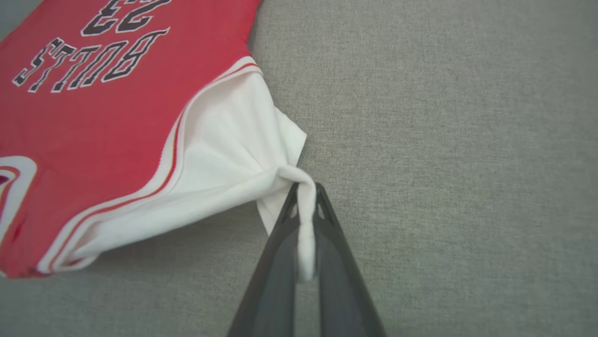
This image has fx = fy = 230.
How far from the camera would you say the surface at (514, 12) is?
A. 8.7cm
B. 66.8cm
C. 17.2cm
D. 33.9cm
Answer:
C
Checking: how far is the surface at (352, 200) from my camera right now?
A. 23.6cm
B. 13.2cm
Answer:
B
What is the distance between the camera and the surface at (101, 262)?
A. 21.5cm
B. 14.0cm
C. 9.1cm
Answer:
B
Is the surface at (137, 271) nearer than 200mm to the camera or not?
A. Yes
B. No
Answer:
A
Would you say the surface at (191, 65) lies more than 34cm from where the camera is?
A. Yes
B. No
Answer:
B
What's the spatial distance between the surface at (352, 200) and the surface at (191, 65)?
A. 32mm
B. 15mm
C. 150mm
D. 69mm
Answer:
C
